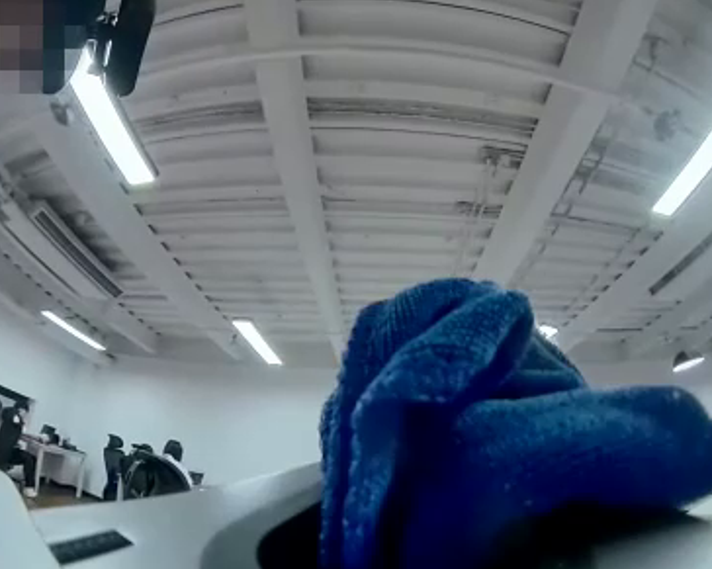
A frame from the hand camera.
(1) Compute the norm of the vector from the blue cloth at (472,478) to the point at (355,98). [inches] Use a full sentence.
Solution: The vector from the blue cloth at (472,478) to the point at (355,98) has a length of 72.9 in.
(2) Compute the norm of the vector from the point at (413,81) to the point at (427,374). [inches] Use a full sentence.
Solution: The vector from the point at (413,81) to the point at (427,374) has a length of 70.6 in.
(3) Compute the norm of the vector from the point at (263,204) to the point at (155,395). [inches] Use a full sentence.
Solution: The vector from the point at (263,204) to the point at (155,395) has a length of 136.0 in.
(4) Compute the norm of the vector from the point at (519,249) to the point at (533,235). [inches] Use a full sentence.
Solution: The vector from the point at (519,249) to the point at (533,235) has a length of 6.4 in.
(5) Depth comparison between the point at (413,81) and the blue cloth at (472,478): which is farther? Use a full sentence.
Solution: Checking the point at (413,81) against the blue cloth at (472,478), the farther from the camera turns out to be the point at (413,81).
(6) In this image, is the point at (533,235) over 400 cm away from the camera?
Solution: No.
